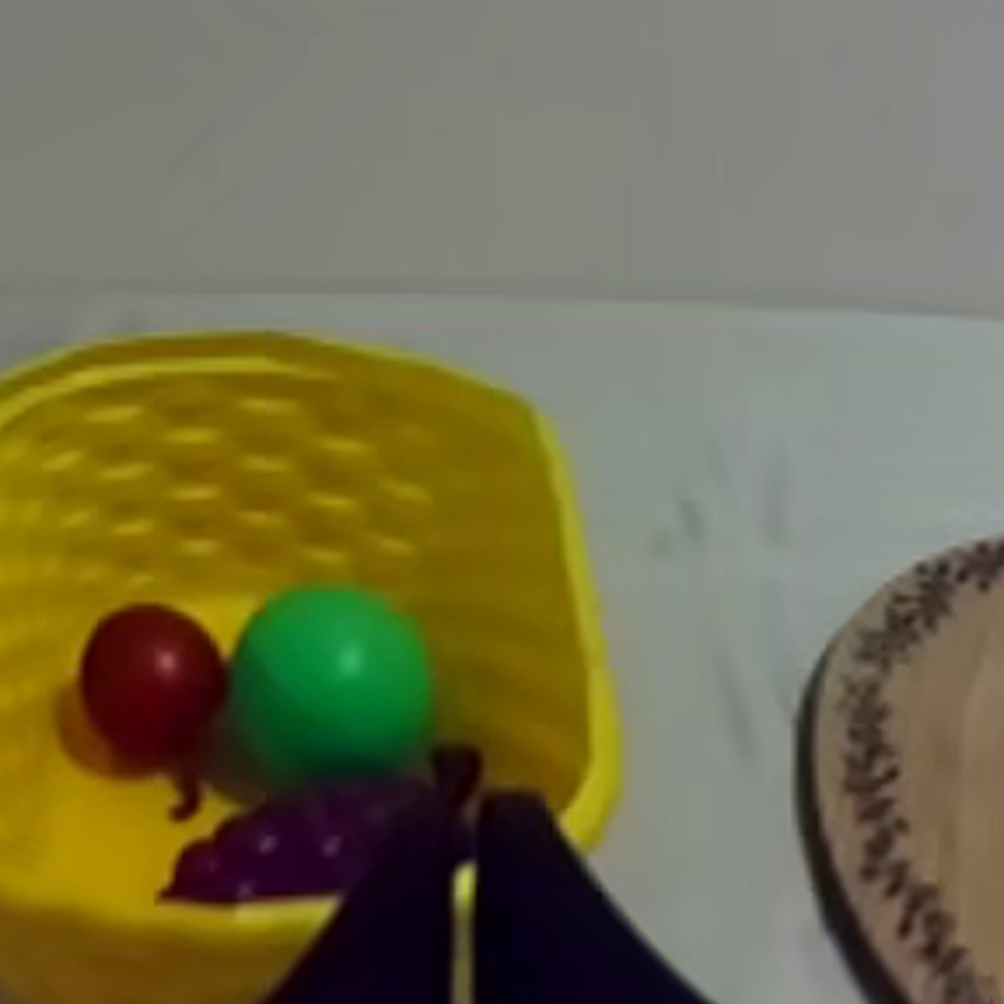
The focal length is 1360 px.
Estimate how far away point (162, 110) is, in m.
0.641
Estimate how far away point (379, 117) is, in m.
0.652
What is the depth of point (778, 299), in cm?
71.6
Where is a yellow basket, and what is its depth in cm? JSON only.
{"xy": [194, 470], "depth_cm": 47.4}
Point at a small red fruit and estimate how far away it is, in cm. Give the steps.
Position in the image: (152, 655)
Opposite edges: (153, 606), (153, 764)
Span in pixels = 764 - 606 = 158 px
Physical span ~ 5.1 cm
Distance from the camera = focal length * physical span / span in pixels = 1360 * 5.1 / 158 = 43.9 cm
